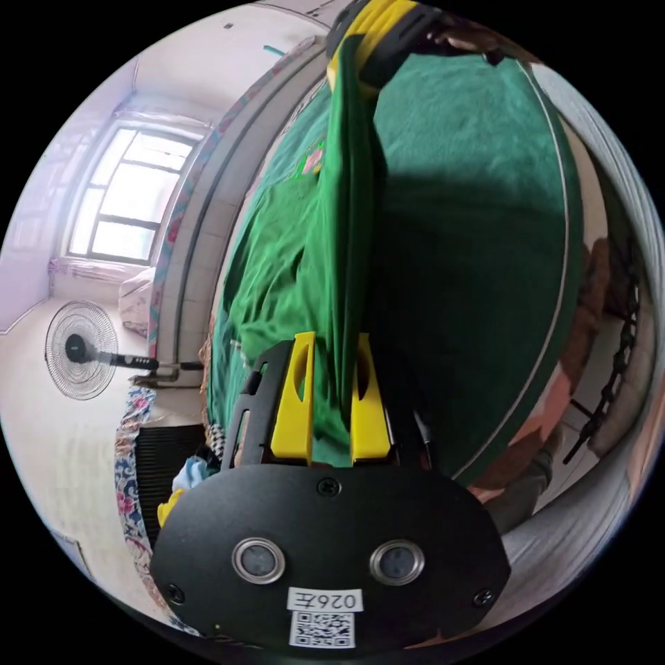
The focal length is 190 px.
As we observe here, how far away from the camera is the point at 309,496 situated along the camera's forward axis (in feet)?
0.144

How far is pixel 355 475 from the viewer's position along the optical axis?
4.9 cm

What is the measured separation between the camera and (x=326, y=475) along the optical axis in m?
0.049

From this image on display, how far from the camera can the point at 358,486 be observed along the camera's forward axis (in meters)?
0.046

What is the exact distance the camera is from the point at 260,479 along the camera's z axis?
4.7 centimetres
